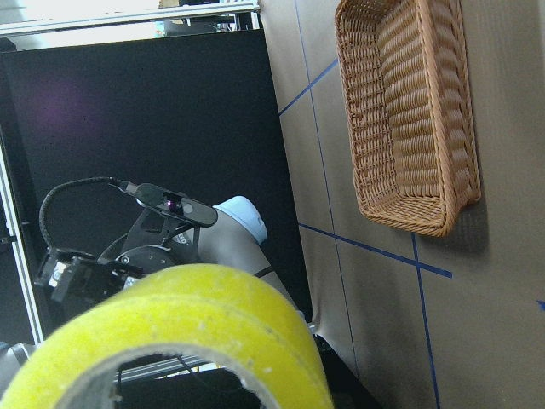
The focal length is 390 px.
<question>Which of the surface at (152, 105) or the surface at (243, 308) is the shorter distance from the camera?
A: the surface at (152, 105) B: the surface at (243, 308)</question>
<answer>B: the surface at (243, 308)</answer>
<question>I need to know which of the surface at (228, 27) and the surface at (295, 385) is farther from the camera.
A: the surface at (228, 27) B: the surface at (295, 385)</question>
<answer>A: the surface at (228, 27)</answer>
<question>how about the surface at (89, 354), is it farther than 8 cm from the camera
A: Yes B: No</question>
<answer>A: Yes</answer>
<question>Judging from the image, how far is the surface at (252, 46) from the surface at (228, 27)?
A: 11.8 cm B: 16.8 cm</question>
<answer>A: 11.8 cm</answer>
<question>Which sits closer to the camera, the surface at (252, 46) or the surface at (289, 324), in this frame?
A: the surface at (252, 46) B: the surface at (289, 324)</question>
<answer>B: the surface at (289, 324)</answer>
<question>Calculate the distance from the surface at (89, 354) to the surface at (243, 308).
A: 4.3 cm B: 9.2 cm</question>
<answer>A: 4.3 cm</answer>
